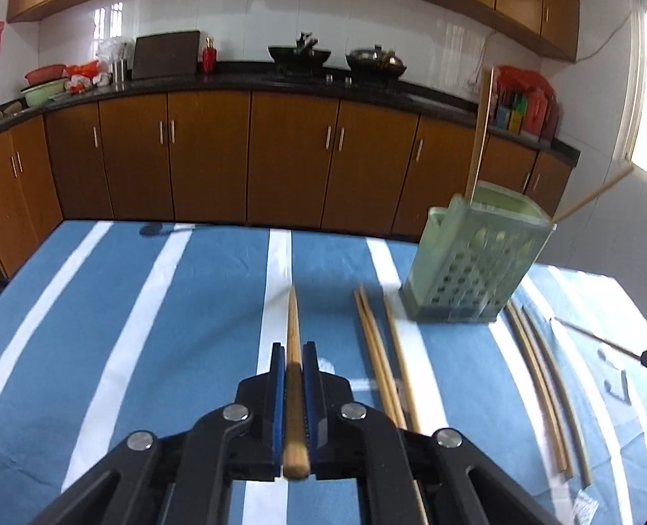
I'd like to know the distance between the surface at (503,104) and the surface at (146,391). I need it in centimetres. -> approx. 228.3 centimetres
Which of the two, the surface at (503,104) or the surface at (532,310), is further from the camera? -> the surface at (503,104)
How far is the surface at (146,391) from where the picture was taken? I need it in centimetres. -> approx. 19.8 centimetres
